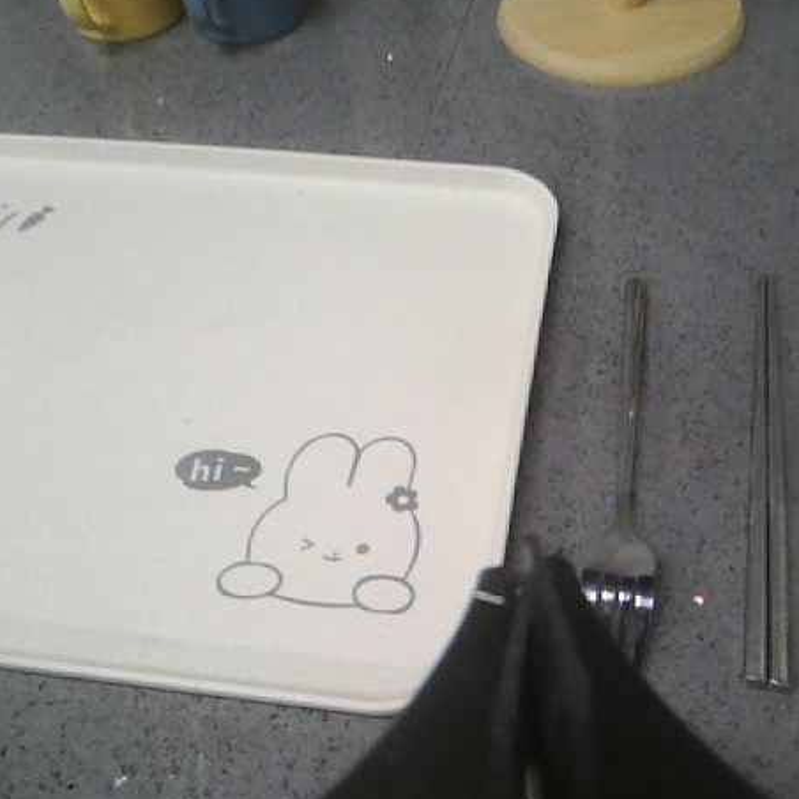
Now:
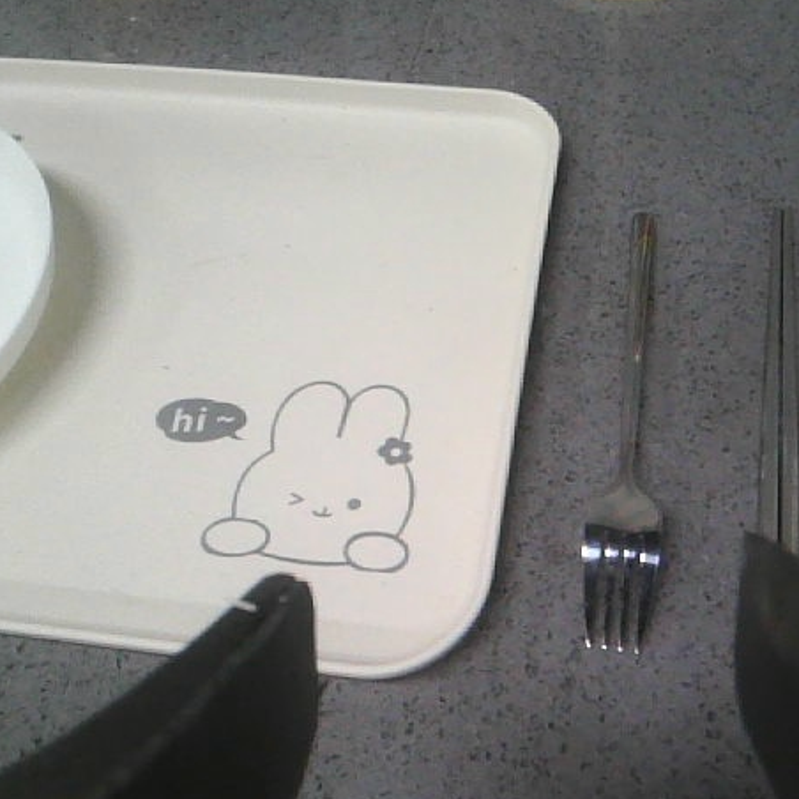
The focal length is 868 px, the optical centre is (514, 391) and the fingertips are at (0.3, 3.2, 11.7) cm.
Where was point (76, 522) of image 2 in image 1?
[98, 565]
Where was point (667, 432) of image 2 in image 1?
[660, 481]
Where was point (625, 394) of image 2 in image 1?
[621, 446]
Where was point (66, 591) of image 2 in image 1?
[86, 631]
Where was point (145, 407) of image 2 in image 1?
[165, 458]
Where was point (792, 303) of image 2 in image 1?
[777, 362]
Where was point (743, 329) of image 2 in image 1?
[731, 386]
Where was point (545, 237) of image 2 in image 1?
[544, 301]
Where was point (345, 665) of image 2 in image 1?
[353, 702]
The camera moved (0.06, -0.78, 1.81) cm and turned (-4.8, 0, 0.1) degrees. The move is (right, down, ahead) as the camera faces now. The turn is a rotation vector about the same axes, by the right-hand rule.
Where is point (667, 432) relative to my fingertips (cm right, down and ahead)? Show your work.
Match in image 1: (660, 481)
Lens distortion: small
With the camera's turn undone = (660, 481) rotated by (4.8, 0, -0.1) degrees = (659, 408)
Shift in y = 408 − 432 = -24 px
Pixels from centre = 408 − 391 = 17 px
Depth = (focal length × move down − pixels from centre × move ahead) ÷ shift = (868 × (-0.78) − 17 × 1.81) ÷ (-24) = (-677.04 − 30.77) ÷ (-24) = -707.81 ÷ (-24) = 29.5 cm
Right of the camera = (x − centre x) × depth ÷ focal length = (667 − 514) × 29.5 ÷ 868 = 5.2 cm
Down from the camera = (y − centre y) × depth ÷ focal length = (432 − 391) × 29.5 ÷ 868 = 1.4 cm
From the fingertips = (right, down, depth) − fingertips = (5.2, 1.4, 29.5) − (0.3, 3.2, 11.7) = (4.9, -1.8, 17.8) cm
Between the fingers? no
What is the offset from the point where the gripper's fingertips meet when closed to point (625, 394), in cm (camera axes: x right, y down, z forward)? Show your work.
Match in image 1: (621, 446)
Lens distortion: small
With the camera's turn undone = (621, 446) rotated by (4.8, 0, -0.1) degrees = (621, 373)
Shift in y = 373 − 394 = -21 px
Pixels from centre = 373 − 391 = -18 px
Depth = (focal length × move down − pixels from centre × move ahead) ÷ shift = (868 × (-0.78) − (-18) × 1.81) ÷ (-21) = (-677.04 − (-32.58)) ÷ (-21) = -644.46 ÷ (-21) = 30.7 cm
Right of the camera = (x − centre x) × depth ÷ focal length = (625 − 514) × 30.7 ÷ 868 = 3.9 cm
Down from the camera = (y − centre y) × depth ÷ focal length = (394 − 391) × 30.7 ÷ 868 = 0.1 cm
From the fingertips = (right, down, depth) − fingertips = (3.9, 0.1, 30.7) − (0.3, 3.2, 11.7) = (3.6, -3.1, 19.0) cm
Between the fingers? no
